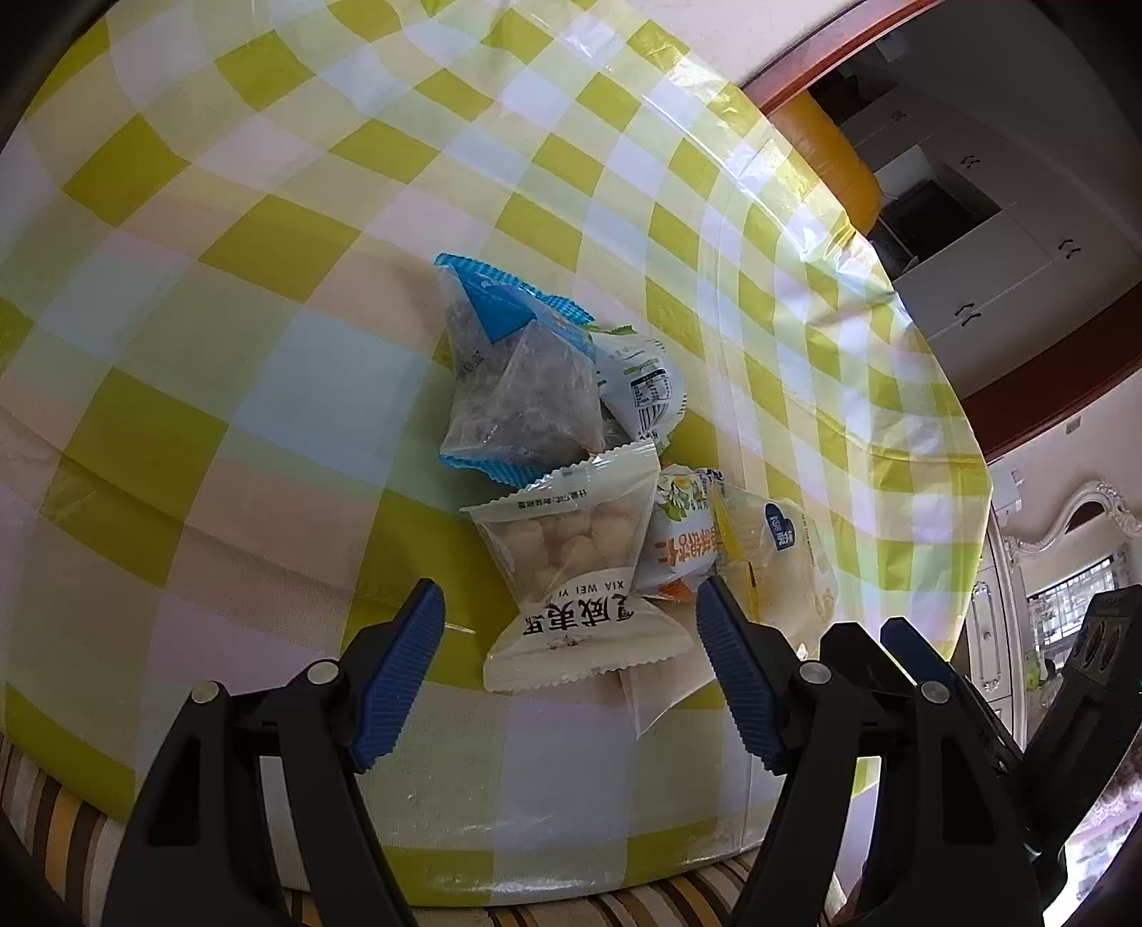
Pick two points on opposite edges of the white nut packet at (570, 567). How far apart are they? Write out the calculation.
Physical size ≈ 6.0 cm
Endpoints: (552, 473), (591, 674)
Apparent size = √((591 - 552)² + (674 - 473)²) = 205 px
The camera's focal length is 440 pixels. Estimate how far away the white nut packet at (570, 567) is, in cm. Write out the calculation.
Distance from the camera = focal length · physical size / apparent size = 440 · 6.0 / 205 = 12.9 cm
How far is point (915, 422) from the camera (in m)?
0.42
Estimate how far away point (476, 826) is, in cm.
10.3
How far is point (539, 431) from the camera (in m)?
0.14
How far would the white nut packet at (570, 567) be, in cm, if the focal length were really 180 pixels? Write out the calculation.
Distance from the camera = focal length · physical size / apparent size = 180 · 6.0 / 205 = 5.3 cm
